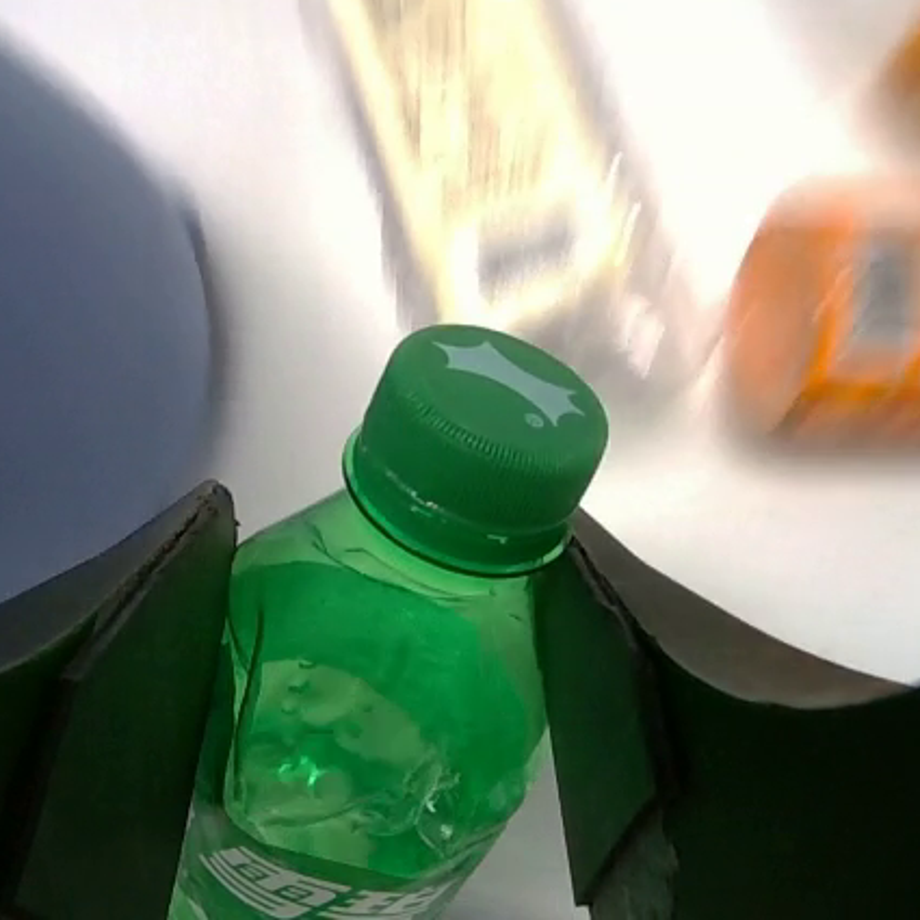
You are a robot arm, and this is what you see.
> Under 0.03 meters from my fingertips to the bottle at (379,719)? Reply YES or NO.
NO
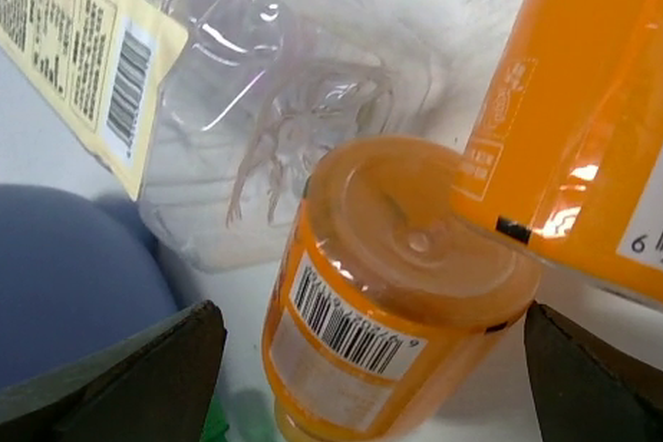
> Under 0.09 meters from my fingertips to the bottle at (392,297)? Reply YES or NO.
YES
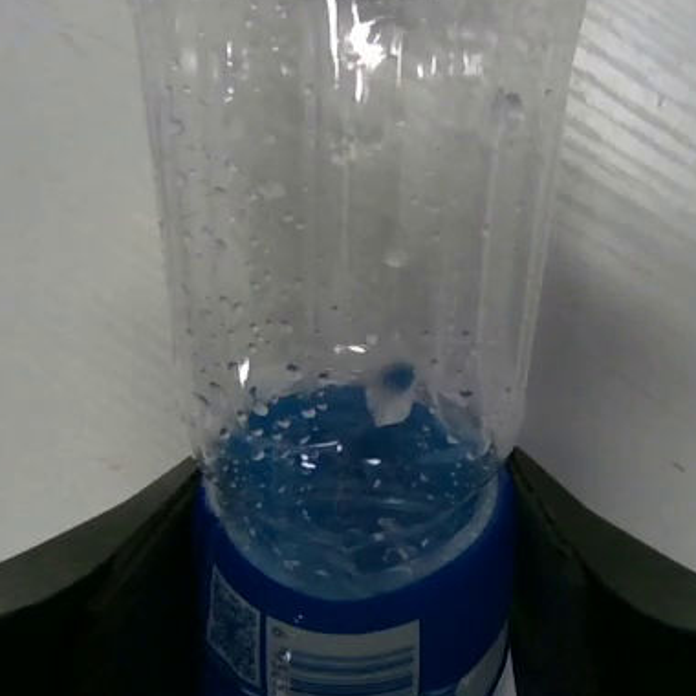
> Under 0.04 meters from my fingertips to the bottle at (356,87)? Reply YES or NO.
NO
